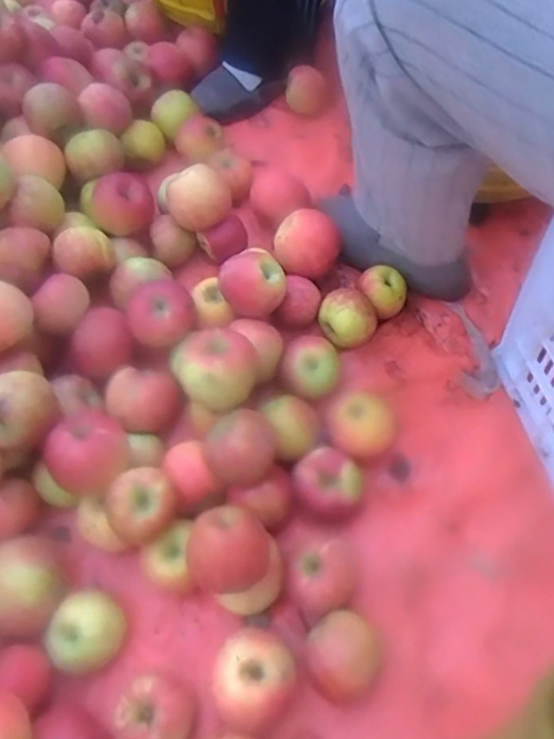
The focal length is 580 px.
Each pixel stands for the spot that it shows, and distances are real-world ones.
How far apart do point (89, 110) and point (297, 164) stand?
0.32m

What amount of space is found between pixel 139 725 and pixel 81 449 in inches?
9.75

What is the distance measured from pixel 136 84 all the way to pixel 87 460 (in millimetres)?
622

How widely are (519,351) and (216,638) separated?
17.84 inches

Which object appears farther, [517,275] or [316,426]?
[517,275]

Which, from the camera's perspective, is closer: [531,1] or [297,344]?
[531,1]

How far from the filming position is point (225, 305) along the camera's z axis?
716 millimetres

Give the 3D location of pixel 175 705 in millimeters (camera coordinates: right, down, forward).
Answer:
(-89, 293, 547)

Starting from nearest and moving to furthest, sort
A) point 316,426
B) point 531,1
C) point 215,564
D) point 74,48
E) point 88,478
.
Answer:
1. point 531,1
2. point 215,564
3. point 88,478
4. point 316,426
5. point 74,48

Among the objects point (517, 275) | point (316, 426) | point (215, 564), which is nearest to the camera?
point (215, 564)

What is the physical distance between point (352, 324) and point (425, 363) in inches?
4.38

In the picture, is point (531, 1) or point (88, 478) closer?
point (531, 1)

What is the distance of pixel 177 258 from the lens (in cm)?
77.1

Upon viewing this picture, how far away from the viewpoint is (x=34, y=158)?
28.45 inches

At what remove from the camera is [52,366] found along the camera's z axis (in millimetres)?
672

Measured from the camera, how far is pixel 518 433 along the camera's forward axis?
67.6 cm

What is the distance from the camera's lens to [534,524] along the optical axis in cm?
63.6

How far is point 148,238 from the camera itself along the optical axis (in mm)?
760

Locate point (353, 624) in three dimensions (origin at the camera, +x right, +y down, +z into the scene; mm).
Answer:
(72, 234, 565)

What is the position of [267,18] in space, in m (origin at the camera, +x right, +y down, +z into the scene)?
(-0.014, -0.523, 0.824)

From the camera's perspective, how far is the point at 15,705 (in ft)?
1.71

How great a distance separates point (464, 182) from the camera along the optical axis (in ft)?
1.71

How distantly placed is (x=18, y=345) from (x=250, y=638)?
0.38 metres
